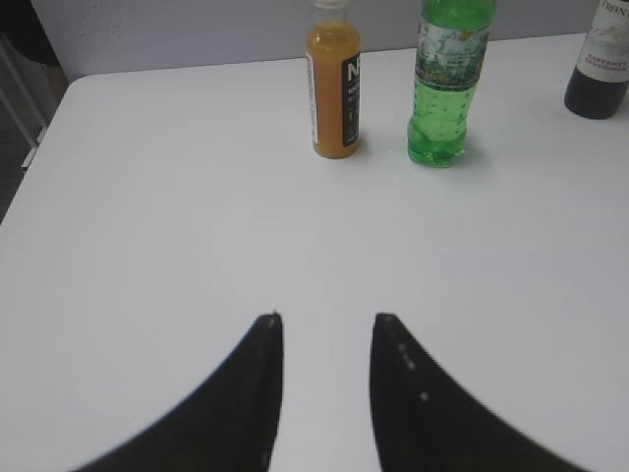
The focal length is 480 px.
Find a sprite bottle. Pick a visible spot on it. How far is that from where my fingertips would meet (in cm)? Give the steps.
Where the fingertips would meet: at (326, 352), depth ~ 12.0 cm
Sprite bottle: at (453, 25), depth ~ 37.6 cm
Forward = object depth - fingertip depth = 37.6 - 12.0 = 25.6 cm
Right of the fingertips ~ 10.3 cm
Down from the fingertips ~ -18.5 cm
Total distance = sqrt(forward**2 + right**2 + down**2) = sqrt(25.6**2 + 10.3**2 + (-18.5)**2) = 33.2 cm
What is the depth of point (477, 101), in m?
0.566
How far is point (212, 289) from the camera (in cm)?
38.9
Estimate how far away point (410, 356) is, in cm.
9.4
